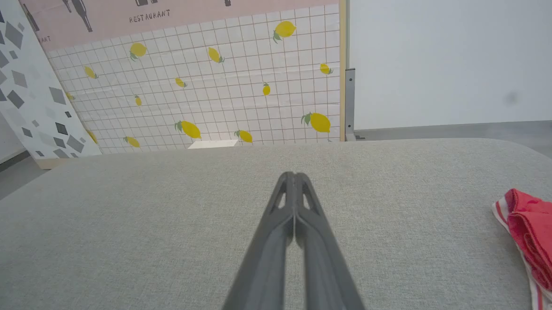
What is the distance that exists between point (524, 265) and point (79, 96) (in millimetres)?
1527

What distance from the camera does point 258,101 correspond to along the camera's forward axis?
971 millimetres

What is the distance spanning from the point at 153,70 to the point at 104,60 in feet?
0.726

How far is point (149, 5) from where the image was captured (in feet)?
2.792

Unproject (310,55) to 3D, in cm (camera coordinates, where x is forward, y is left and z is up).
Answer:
(84.9, -12.9, 36.4)

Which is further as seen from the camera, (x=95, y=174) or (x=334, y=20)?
(x=334, y=20)

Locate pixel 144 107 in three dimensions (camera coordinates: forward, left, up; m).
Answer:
(1.080, 0.599, 0.218)

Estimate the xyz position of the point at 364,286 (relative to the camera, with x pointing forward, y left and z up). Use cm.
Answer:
(20.9, -8.2, -12.1)

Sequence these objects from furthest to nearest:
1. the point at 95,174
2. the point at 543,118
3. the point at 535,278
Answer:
the point at 543,118, the point at 95,174, the point at 535,278

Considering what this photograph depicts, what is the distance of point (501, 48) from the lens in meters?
0.866

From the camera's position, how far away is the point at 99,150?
126.5cm

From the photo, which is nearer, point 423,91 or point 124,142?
point 423,91

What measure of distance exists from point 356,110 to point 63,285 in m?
1.109

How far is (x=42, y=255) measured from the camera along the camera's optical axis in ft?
1.004

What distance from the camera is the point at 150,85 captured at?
1.016m

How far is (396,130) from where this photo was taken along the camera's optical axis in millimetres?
1109

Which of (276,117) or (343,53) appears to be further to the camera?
(276,117)

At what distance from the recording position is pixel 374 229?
10.28 inches

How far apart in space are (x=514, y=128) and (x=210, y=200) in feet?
4.527

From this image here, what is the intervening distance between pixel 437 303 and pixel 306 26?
33.20 inches

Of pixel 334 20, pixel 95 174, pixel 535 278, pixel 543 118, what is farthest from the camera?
pixel 543 118

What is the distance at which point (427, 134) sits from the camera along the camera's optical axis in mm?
1072

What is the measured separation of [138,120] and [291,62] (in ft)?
2.541
